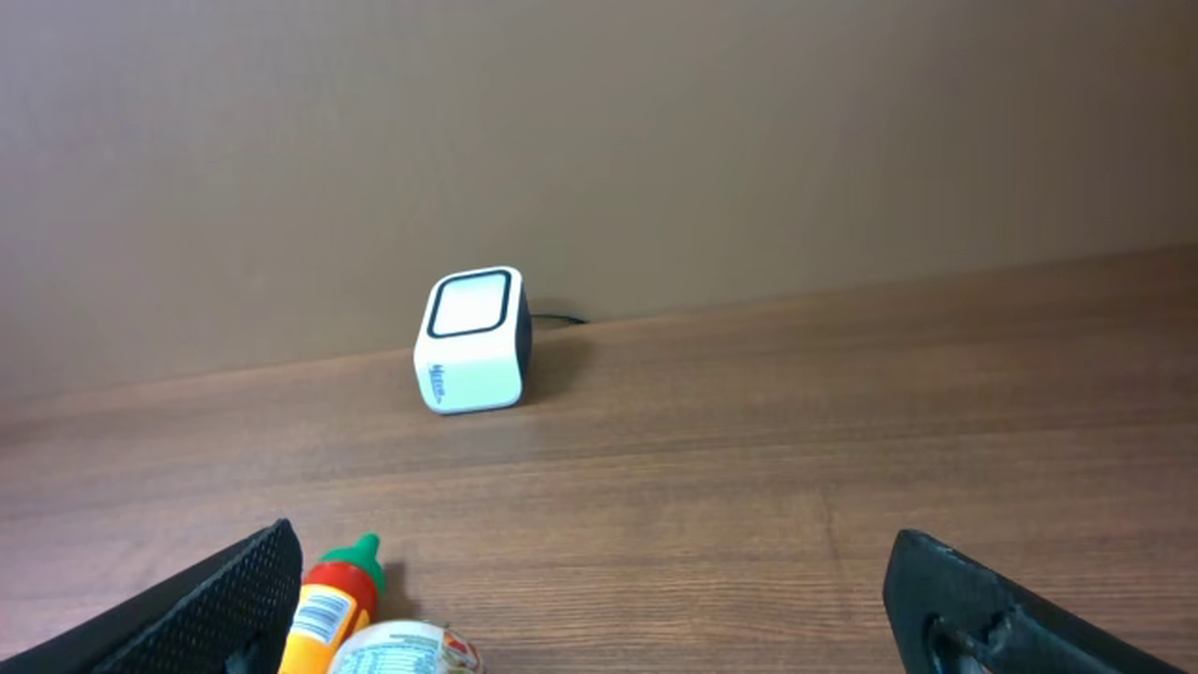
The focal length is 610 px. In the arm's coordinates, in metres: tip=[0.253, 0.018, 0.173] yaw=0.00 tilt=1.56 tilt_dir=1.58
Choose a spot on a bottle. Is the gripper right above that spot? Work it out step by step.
Bottle: at (347, 581)
Where the gripper would land: below the picture
Offset right in the picture ≈ -0.158 m
Offset up in the picture ≈ 0.156 m
Picture right, in the arm's axes = (cos(yaw), sin(yaw)) = (cos(0.00), sin(0.00)) = (1.000, 0.000)
Picture up, in the arm's axes = (-sin(yaw), cos(yaw)) = (0.000, 1.000)
Move = offset right * picture right + offset up * picture up = -0.158 * (1.000, 0.000) + 0.156 * (0.000, 1.000) = (-0.158, 0.156) m
New position = tip + move = (0.253, 0.018) + (-0.158, 0.156) = (0.095, 0.174) m
Distance to move = sqrt((-0.158)^2 + 0.156^2) = 0.222 m
Lined up (within 0.02 m)? 0.222 >= 0.02, so no
